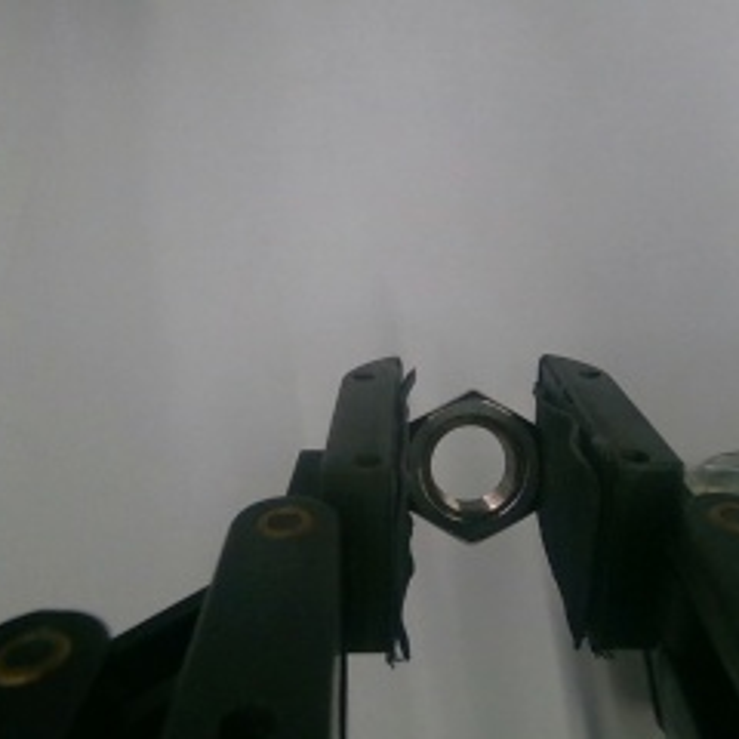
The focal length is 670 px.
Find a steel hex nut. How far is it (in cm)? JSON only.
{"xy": [472, 518], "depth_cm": 9.1}
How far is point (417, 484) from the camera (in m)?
0.09
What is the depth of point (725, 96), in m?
0.16
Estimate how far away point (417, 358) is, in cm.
14.9
